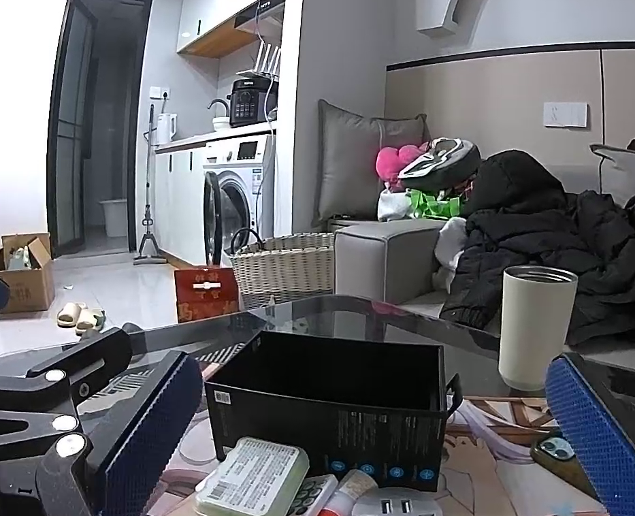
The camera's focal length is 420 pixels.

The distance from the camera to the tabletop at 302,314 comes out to 0.74 m.
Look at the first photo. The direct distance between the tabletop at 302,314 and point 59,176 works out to 2.98 m.
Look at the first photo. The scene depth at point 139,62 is 2.90 m.
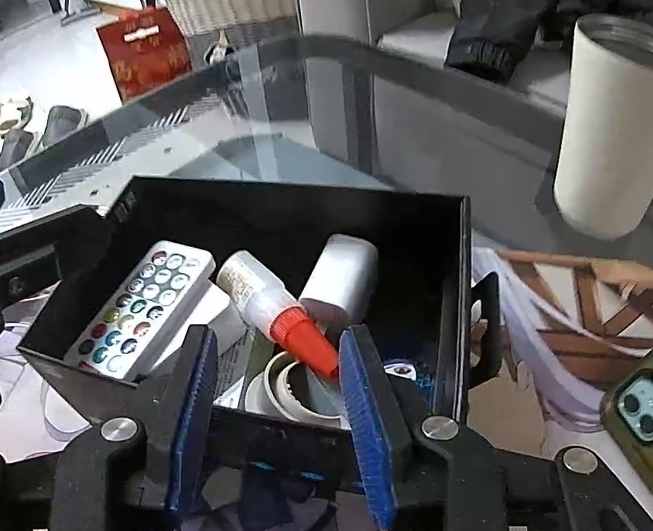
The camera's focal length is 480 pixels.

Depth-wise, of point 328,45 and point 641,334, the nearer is point 641,334.
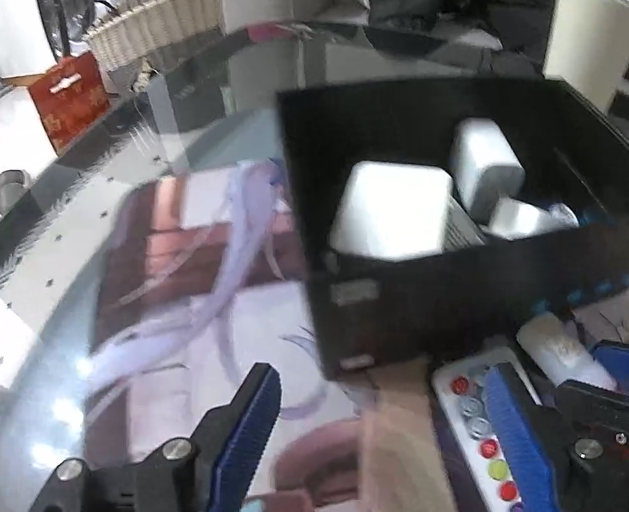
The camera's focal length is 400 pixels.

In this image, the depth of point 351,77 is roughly 0.38 m.
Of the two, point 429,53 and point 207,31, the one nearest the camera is point 429,53.
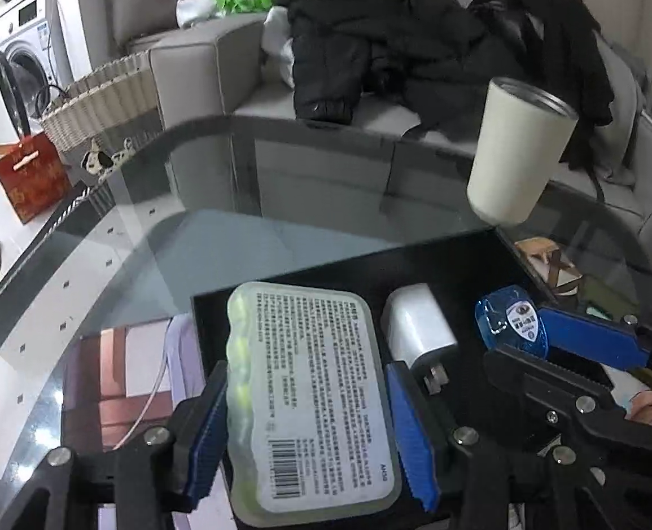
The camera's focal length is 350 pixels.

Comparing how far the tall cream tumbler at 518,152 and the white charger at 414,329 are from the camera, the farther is the tall cream tumbler.
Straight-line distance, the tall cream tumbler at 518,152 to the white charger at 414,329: 0.18 m.
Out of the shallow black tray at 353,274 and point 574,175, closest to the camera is the shallow black tray at 353,274.
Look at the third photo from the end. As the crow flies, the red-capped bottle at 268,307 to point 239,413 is 0.07 m.
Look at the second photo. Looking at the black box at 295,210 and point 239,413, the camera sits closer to point 239,413.
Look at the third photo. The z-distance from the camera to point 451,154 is 0.22 m.
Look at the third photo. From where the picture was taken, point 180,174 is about 0.27 m away.
